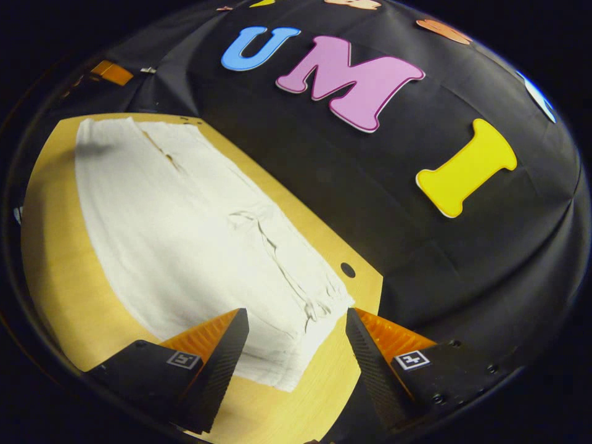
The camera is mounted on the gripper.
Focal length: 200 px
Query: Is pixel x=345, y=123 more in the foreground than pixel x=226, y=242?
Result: no
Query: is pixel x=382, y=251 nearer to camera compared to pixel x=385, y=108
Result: no
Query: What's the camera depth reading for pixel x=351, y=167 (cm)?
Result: 54.1 cm
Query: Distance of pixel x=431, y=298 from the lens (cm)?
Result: 54.7 cm
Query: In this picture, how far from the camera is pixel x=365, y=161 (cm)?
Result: 51.3 cm
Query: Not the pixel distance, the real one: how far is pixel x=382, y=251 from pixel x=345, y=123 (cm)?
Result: 46.7 cm
